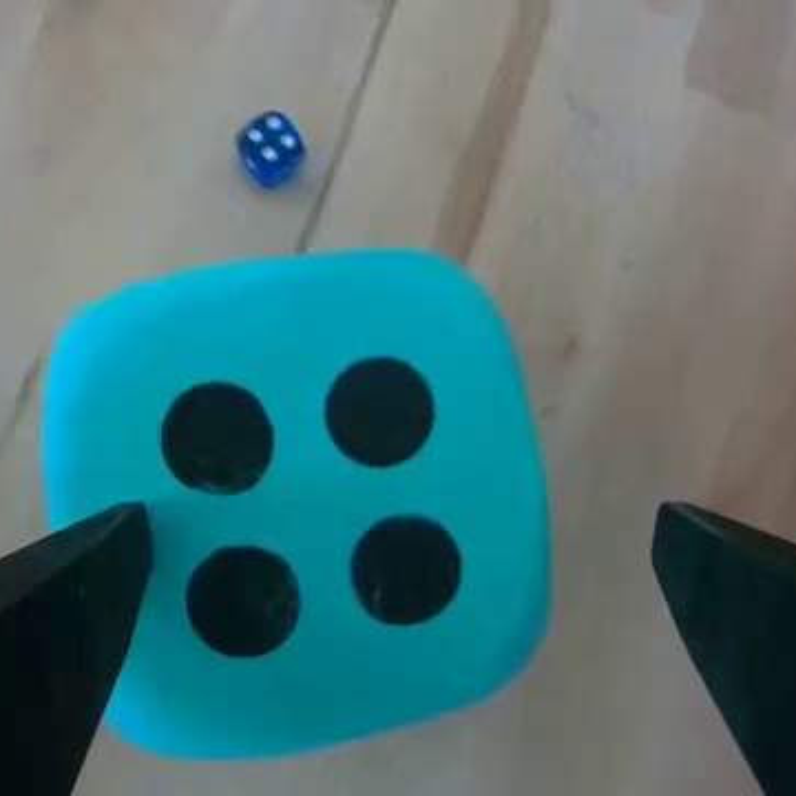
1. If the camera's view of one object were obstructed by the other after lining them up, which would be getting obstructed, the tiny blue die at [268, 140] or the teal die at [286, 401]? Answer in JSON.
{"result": "the tiny blue die"}
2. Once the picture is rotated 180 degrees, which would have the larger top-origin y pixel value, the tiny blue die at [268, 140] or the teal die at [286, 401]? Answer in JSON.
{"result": "the tiny blue die"}
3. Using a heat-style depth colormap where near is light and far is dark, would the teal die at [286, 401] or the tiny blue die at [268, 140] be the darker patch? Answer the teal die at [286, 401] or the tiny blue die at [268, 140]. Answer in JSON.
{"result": "the tiny blue die"}
